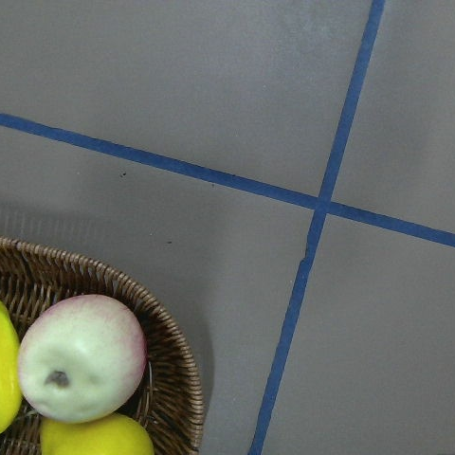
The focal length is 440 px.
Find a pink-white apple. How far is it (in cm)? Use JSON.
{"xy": [82, 355], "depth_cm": 26.8}
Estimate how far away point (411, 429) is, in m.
0.349
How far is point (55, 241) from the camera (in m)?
0.345
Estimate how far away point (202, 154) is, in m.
0.344
